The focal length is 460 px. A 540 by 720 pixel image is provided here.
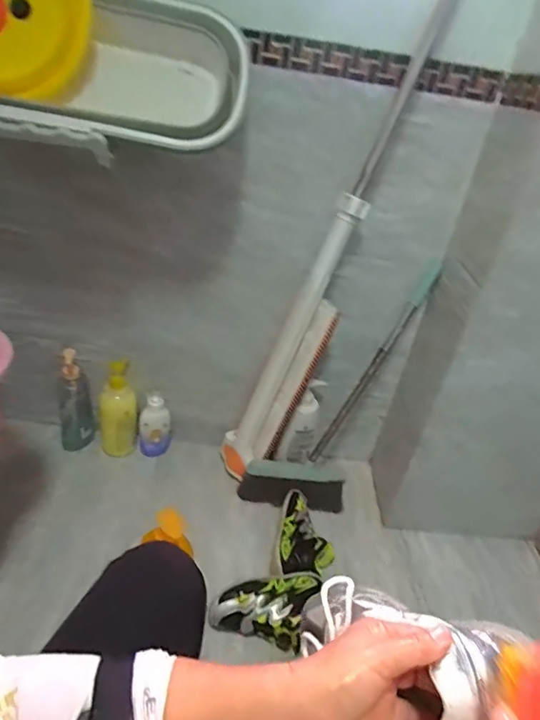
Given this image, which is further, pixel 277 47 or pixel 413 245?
pixel 413 245

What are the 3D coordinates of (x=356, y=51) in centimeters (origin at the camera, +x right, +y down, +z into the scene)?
(14.3, -50.9, 75.9)

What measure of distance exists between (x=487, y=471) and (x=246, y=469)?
52.5 centimetres

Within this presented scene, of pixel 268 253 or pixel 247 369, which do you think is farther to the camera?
pixel 247 369

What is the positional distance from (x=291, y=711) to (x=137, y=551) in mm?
251

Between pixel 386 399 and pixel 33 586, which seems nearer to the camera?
pixel 33 586

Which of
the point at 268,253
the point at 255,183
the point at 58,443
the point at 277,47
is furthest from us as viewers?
the point at 58,443

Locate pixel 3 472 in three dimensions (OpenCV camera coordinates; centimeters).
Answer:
(-63.4, 26.8, 109.5)

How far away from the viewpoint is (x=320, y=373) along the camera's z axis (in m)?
1.07

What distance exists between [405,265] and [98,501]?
2.710 feet

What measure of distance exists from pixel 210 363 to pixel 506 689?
94.8cm

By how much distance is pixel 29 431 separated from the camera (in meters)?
1.16

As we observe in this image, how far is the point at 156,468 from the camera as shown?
1135 mm

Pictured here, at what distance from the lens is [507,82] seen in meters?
0.75

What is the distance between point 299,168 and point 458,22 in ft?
1.06

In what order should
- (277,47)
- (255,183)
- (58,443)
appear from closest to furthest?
(277,47) < (255,183) < (58,443)

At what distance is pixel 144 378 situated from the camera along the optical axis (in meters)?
1.14

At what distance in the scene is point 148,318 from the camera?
1.08 meters

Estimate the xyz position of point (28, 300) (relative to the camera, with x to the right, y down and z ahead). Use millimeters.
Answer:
(-526, -130, 1003)

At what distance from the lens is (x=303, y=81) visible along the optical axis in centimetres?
76.5

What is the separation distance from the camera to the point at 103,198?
80.4 cm

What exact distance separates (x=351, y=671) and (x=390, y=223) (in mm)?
782

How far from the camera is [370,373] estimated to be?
1.00 meters
